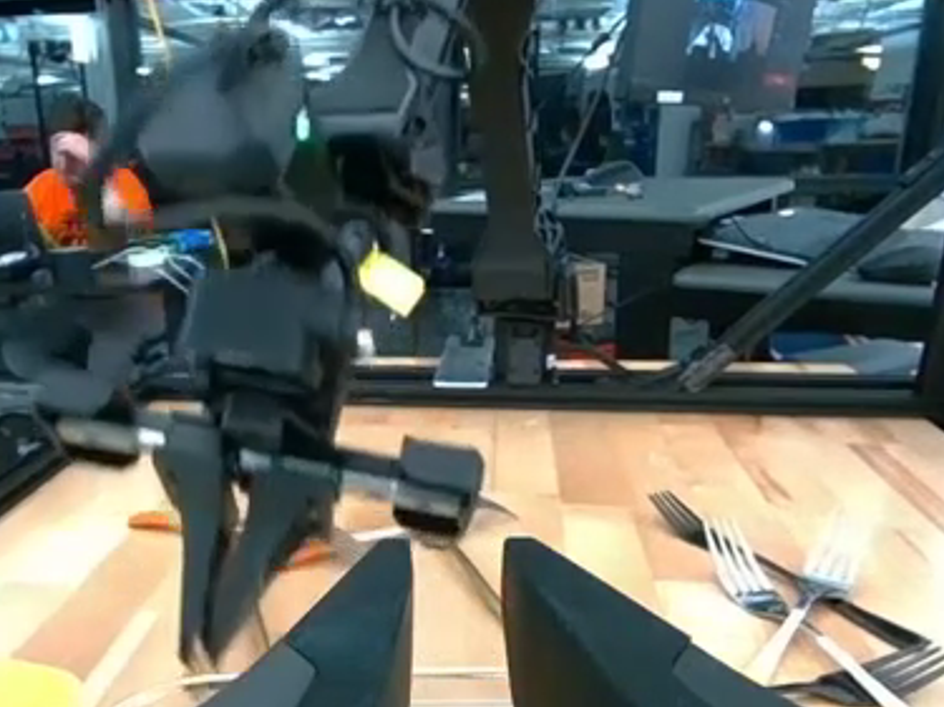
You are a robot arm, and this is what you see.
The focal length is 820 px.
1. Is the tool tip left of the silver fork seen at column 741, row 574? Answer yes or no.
Yes.
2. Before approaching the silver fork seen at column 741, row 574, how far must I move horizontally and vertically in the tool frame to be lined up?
Right 0.19 m, then down 0.18 m.
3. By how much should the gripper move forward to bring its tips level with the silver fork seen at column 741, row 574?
Roughly 0.30 m.
